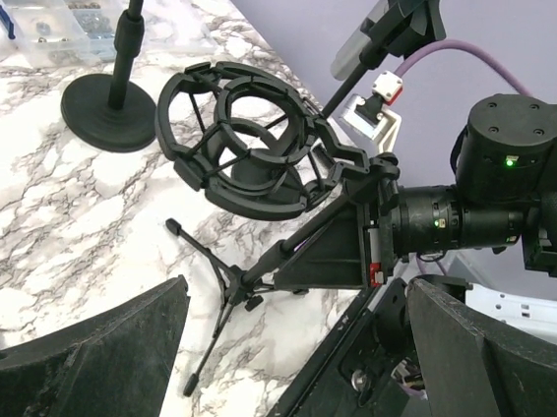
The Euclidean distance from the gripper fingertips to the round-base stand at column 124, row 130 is forty-two centimetres.
